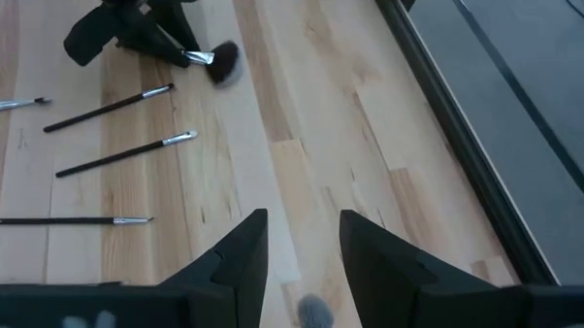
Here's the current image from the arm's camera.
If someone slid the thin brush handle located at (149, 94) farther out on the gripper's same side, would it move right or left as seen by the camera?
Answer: left
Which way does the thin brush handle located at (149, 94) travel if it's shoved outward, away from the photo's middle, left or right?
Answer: left
